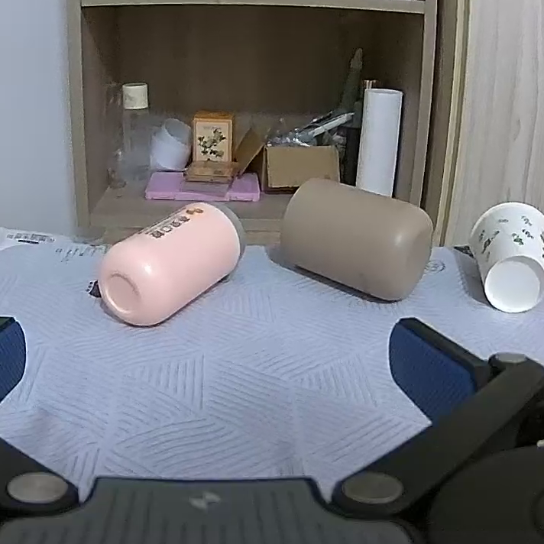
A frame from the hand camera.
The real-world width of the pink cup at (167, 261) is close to 6.1 centimetres.
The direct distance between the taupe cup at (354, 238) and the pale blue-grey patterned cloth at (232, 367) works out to 13.9 centimetres.
